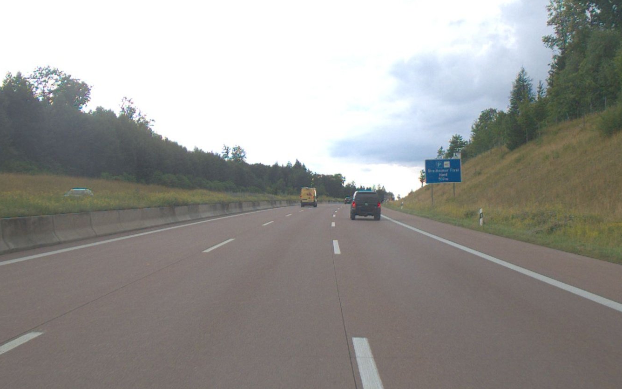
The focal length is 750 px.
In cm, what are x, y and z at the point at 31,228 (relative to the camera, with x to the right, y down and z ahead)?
(-752, 86, 2037)

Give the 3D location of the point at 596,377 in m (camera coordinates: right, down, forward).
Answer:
(2.47, 1.51, 6.47)

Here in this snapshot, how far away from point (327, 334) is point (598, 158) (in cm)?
4430

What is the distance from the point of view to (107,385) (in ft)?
19.8

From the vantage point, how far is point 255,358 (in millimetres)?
7077

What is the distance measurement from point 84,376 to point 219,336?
2.05 meters

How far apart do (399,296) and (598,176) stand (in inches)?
1325

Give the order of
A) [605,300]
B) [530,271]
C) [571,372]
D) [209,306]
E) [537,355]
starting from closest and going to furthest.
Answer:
[571,372] → [537,355] → [209,306] → [605,300] → [530,271]

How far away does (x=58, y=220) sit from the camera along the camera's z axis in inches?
887

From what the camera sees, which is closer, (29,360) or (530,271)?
(29,360)

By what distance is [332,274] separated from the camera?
14556 mm

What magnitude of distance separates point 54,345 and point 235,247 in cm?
1368

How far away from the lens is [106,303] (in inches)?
409

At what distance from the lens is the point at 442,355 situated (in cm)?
725

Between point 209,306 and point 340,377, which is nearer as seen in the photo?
point 340,377

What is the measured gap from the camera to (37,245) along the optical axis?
798 inches

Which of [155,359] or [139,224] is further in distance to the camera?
[139,224]

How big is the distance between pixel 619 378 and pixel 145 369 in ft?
13.3

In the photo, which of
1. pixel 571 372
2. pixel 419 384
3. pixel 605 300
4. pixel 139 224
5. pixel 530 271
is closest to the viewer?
pixel 419 384

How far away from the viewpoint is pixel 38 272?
46.9 ft

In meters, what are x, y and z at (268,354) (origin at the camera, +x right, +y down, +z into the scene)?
(-0.40, 1.44, 7.16)

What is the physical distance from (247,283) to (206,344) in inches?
212

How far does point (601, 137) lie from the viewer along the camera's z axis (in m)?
55.2
